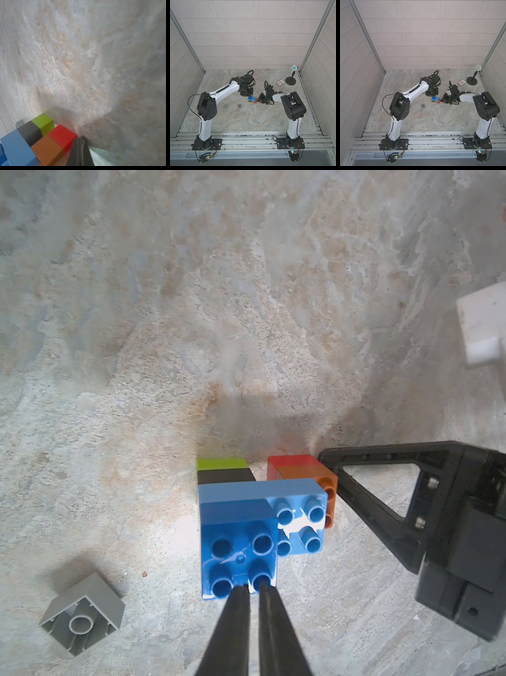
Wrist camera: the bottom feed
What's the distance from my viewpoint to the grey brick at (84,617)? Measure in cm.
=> 17
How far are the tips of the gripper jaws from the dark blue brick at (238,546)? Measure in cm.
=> 2
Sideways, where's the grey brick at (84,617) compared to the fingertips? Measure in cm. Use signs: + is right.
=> -10
